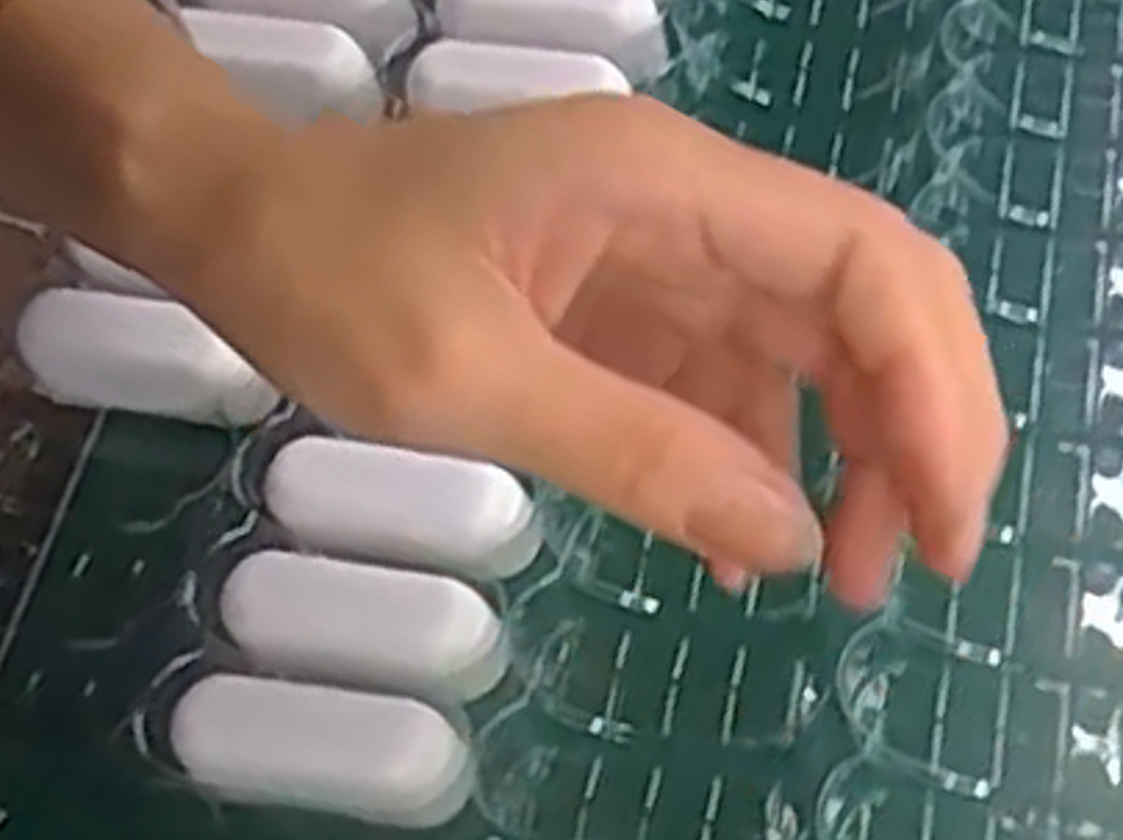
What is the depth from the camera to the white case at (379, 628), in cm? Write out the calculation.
Edges: (218, 599), (505, 653)
Physical size across the line of sight ≈ 6.8 cm
Size in pixels = √((505 − 218)² + (653 − 599)²) = 292 px
Focal length ≈ 1610 px
Distance from the camera = focal length × physical size / size in pixels = 1610 × 6.8 / 292 = 37.5 cm
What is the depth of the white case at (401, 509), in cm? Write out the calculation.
Edges: (262, 483), (540, 535)
Physical size across the line of sight ≈ 6.7 cm
Size in pixels = √((540 − 262)² + (535 − 483)²) = 283 px
Distance from the camera = focal length × physical size / size in pixels = 1610 × 6.7 / 283 = 38.1 cm
